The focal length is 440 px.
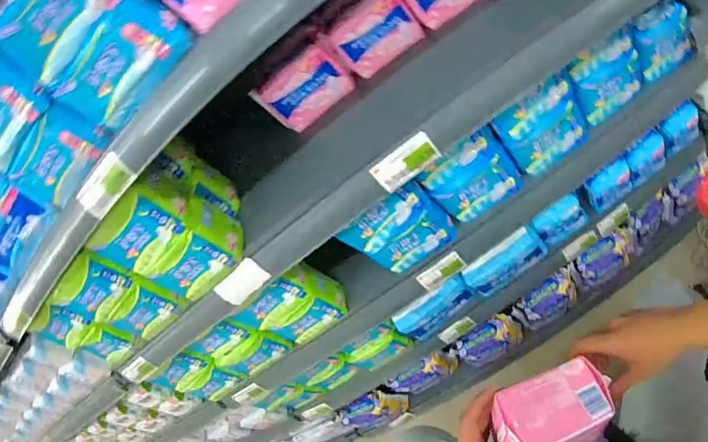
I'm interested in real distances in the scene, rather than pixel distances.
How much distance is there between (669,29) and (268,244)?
69.6 cm

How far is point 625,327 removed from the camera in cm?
40.0

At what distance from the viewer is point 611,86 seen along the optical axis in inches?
22.32

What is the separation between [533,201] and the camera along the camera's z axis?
27.71 inches

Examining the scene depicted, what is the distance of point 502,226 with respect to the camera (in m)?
0.728

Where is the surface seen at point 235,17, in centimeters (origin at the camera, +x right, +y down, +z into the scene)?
(-11.2, -18.1, 35.6)

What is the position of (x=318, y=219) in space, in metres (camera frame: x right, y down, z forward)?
(-0.044, -0.002, 0.554)

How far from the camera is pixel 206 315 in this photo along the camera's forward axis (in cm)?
64.5

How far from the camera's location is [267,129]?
655 millimetres

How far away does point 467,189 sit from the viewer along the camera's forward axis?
0.647m

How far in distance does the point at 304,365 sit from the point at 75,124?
644mm

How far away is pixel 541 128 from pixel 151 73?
20.13 inches

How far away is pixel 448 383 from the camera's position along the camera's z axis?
1.059 meters

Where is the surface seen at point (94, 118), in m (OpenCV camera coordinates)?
(-0.260, -0.095, 0.371)

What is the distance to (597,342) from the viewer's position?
41.8 centimetres

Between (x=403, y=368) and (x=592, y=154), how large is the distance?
0.637m
